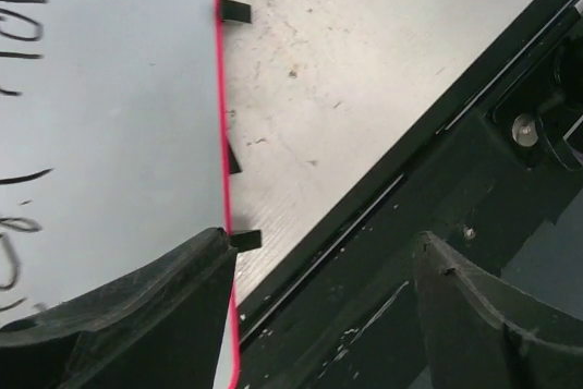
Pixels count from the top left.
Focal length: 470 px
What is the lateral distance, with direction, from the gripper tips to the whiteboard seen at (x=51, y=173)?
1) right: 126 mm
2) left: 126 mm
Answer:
2) left: 126 mm
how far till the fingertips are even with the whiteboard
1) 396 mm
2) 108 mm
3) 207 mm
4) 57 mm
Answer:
4) 57 mm
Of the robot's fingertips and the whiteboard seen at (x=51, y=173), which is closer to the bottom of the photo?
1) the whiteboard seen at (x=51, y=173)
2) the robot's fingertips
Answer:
2) the robot's fingertips
